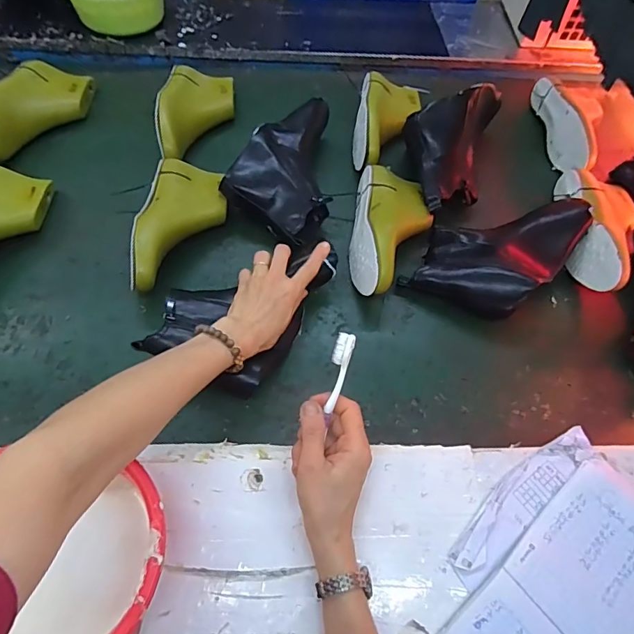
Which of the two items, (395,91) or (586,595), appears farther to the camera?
(395,91)

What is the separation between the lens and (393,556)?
1.426ft

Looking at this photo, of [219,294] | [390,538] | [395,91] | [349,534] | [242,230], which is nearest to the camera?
[349,534]

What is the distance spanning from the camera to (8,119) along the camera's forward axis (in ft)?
2.30

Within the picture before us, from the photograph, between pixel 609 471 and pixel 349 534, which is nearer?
pixel 349 534

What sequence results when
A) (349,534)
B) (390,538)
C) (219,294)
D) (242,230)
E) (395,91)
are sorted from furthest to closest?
(395,91) > (242,230) > (219,294) > (390,538) > (349,534)

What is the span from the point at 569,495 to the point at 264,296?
392 millimetres

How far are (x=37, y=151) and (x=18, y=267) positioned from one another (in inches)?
9.31

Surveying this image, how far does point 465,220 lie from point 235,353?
469 millimetres

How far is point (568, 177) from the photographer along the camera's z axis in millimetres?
715

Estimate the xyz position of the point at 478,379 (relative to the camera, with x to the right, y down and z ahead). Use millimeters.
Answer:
(206, 81, 563)

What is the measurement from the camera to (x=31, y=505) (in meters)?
0.25

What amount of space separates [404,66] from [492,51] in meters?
0.20

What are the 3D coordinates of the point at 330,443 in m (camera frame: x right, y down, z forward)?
(0.014, 0.128, 0.443)

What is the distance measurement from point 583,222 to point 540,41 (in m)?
0.50

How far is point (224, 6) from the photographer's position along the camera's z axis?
37.92 inches

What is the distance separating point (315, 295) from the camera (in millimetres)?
619

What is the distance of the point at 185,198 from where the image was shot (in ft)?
2.04

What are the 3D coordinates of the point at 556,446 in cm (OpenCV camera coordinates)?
(26.6, 14.4, 48.7)

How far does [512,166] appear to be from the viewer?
0.80 metres

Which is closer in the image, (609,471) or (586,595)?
(586,595)

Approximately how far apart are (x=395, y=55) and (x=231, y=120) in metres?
0.36

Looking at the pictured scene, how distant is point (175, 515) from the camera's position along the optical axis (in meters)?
0.43
